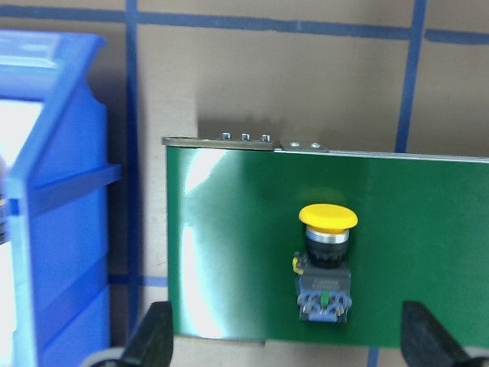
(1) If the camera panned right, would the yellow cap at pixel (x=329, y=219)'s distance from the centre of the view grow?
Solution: no
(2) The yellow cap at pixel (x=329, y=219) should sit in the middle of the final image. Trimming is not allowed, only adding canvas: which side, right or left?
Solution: right
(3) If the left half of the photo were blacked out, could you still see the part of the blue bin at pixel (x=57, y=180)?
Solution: no
